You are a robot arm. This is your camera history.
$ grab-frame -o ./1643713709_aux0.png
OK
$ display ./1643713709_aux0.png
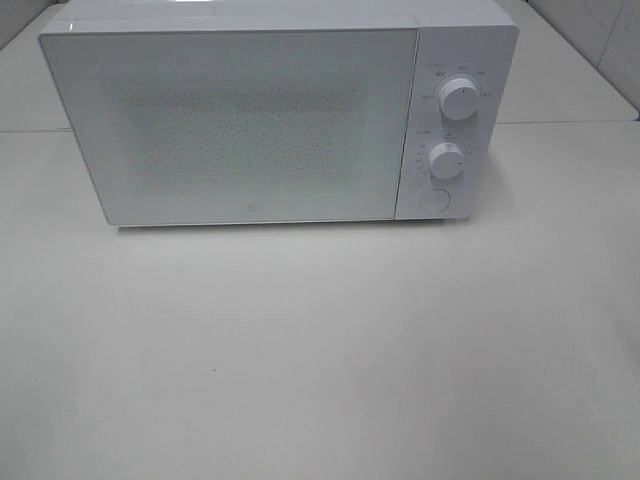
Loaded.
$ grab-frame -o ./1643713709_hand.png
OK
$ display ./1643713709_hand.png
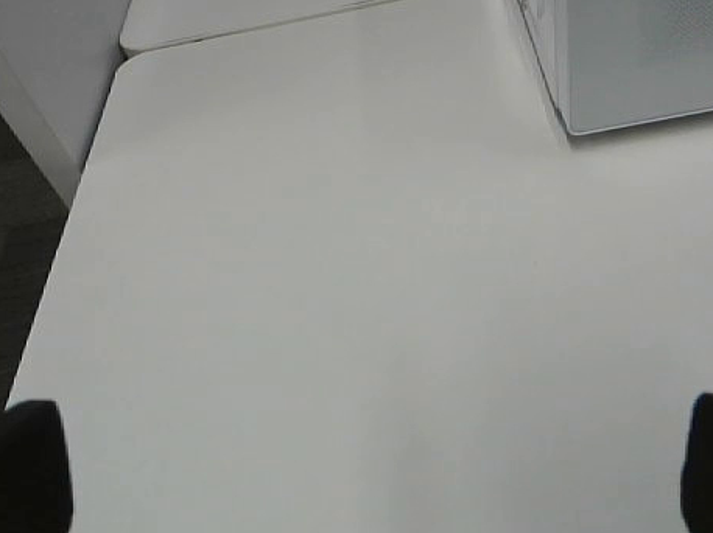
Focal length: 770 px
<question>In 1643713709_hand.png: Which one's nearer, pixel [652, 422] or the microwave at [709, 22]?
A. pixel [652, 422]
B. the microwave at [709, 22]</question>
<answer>A</answer>
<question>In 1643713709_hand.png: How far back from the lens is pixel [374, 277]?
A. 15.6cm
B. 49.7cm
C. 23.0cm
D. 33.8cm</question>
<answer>B</answer>
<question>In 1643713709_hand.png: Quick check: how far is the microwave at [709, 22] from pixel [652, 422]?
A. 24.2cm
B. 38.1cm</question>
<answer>A</answer>
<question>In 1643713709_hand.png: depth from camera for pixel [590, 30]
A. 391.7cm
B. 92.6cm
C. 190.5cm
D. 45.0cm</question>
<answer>D</answer>
